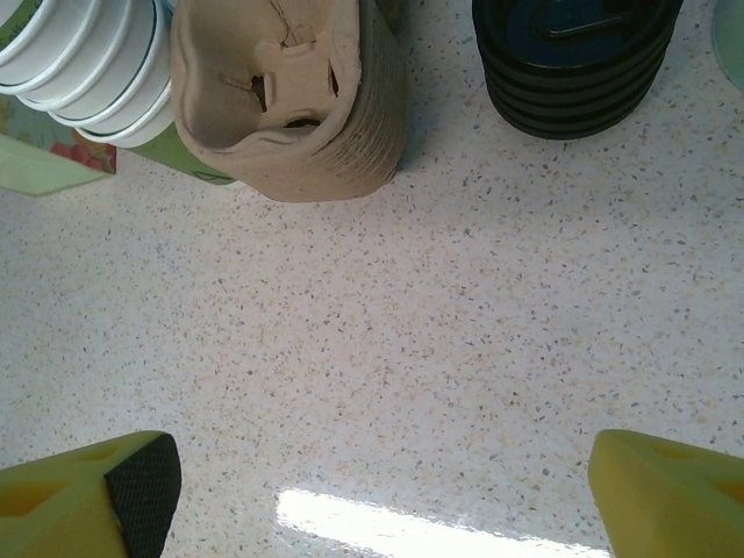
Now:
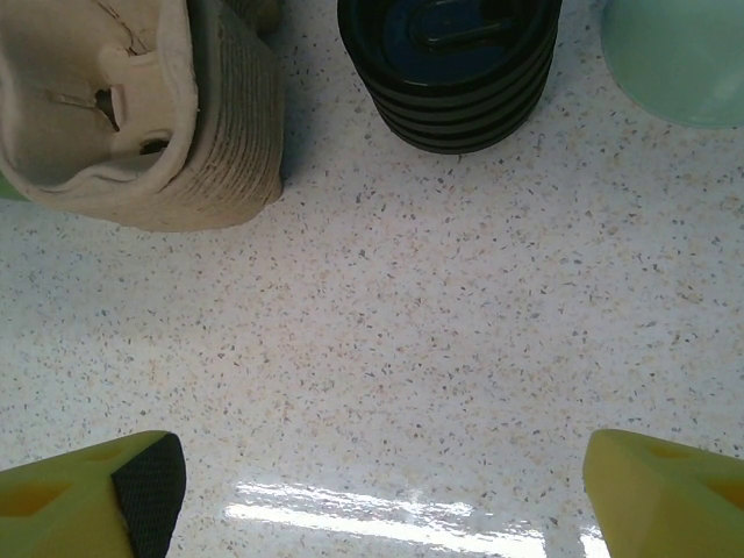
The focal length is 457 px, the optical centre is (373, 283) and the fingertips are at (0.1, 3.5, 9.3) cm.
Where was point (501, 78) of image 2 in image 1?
[623, 61]
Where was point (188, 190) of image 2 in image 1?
[336, 154]
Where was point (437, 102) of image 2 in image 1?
[555, 84]
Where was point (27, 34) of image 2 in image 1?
[207, 27]
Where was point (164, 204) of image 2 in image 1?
[313, 166]
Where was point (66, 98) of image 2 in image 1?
[232, 80]
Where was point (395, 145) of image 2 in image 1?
[503, 135]
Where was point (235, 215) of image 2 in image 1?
[362, 186]
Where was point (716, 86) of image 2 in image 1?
out of view
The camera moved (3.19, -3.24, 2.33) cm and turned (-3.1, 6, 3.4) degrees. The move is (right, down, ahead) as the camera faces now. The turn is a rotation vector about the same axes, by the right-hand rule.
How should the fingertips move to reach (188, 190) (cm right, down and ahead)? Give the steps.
In image 1: (336, 154)
Lens distortion: small
Without the rotation = (336, 154) rotated by (3.1, -6, -3.4) degrees = (278, 129)
Shift in x = 278 − 188 = 90 px
Pixels from centre = 278 − 373 = -95 px
Depth = (focal length × move right − pixels from centre × move ahead) / shift = (457 × 3.19 − (-95) × 2.33) / 90 = (1457.83 − (-221.35)) / 90 = 1679.18 / 90 = 18.7 cm
Right of the camera = (x − centre x) × depth / focal length = (188 − 373) × 18.7 / 457 = -7.6 cm
Down from the camera = (y − centre y) × depth / focal length = (190 − 283) × 18.7 / 457 = -3.8 cm
From the fingertips = (right, down, depth) − fingertips = (-7.6, -3.8, 18.7) − (0.1, 3.5, 9.3) = (-7.7, -7.3, 9.4) cm
Between the fingers? no
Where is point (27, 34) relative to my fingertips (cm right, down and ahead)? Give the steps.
In image 1: (207, 27)
Lens distortion: small
Without the rotation = (207, 27) rotated by (3.1, -6, -3.4) degrees = (127, -7)
Shift in x = 127 − 27 = 100 px
Pixels from centre = 127 − 373 = -246 px
Depth = (focal length × move right − pixels from centre × move ahead) / shift = (457 × 3.19 − (-246) × 2.33) / 100 = (1457.83 − (-573.18)) / 100 = 2031.01 / 100 = 20.3 cm
Right of the camera ≈ -15.6 cm
Down from the camera ≈ -11.2 cm
From the fingertips = (right, down, depth) − fingertips = (-15.6, -11.2, 20.3) − (0.1, 3.5, 9.3) = (-15.7, -14.7, 11.0) cm
Between the fingers? no
